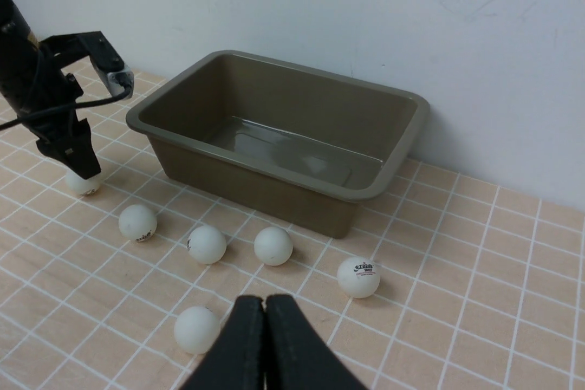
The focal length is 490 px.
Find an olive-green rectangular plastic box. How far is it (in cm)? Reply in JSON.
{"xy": [285, 136], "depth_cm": 69.2}
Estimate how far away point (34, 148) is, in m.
0.671
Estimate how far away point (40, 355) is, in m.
0.432
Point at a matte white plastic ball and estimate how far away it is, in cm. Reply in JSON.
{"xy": [273, 247], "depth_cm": 48.7}
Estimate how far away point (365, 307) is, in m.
0.470
